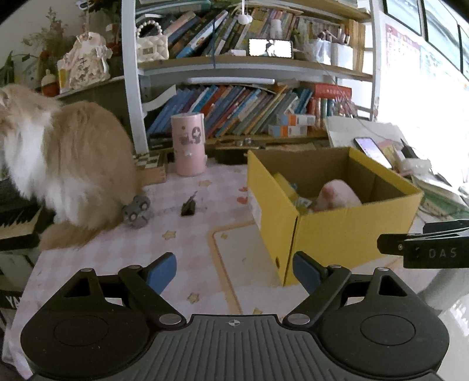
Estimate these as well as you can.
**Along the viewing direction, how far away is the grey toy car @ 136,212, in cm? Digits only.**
37.8

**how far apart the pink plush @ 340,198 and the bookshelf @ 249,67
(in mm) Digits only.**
624

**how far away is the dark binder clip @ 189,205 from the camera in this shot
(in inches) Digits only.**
17.2

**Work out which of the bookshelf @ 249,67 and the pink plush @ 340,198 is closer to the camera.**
pink plush

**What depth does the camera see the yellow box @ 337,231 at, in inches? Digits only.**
9.4

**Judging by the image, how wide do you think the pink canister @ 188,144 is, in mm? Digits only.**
85

